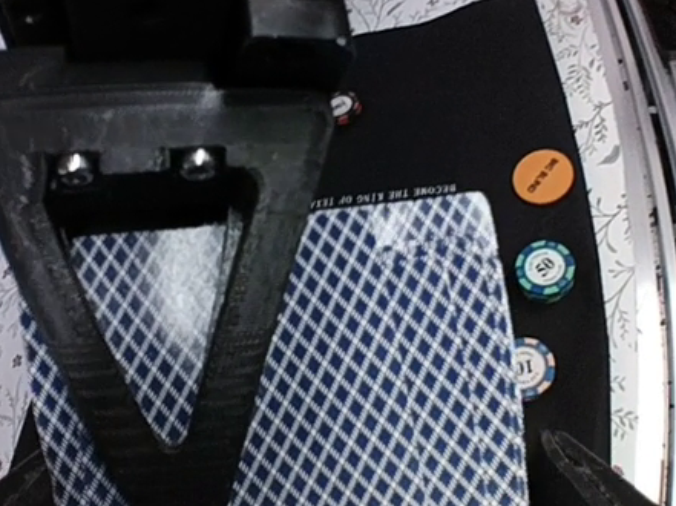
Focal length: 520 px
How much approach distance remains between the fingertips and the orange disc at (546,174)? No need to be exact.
29 centimetres

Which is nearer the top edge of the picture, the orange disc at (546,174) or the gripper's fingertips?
the orange disc at (546,174)

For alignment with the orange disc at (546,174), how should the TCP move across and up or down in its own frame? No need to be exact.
right by 18 centimetres, then down by 5 centimetres

